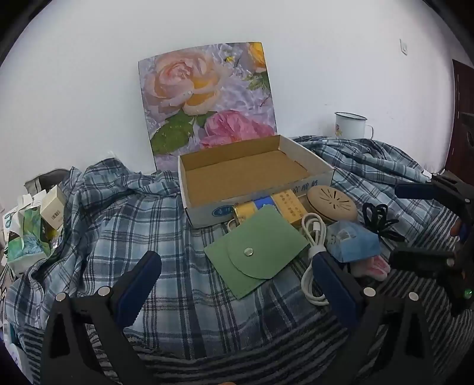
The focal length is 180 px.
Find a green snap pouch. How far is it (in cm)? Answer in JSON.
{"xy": [258, 252], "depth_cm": 18.4}
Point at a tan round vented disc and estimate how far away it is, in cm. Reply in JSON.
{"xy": [332, 204], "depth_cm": 22.0}
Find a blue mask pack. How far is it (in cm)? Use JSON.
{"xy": [352, 241], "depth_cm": 13.7}
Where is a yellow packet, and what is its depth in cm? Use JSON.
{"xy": [289, 206], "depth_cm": 22.7}
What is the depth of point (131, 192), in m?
0.322
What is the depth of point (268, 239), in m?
0.191
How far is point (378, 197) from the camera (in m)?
0.252
